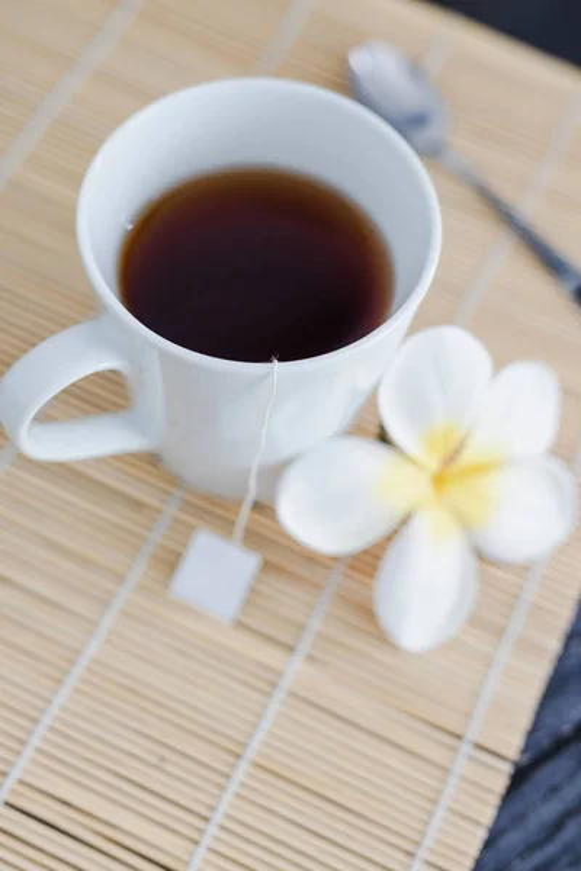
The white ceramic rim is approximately 8 cm in width.
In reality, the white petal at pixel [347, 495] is 3 cm wide.
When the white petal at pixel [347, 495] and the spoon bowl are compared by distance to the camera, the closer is the white petal.
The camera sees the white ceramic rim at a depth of 30 cm.
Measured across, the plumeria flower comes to 7 cm.
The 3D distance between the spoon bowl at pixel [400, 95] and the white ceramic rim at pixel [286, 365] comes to 14 cm.
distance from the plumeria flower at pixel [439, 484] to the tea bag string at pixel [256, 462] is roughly 5 cm
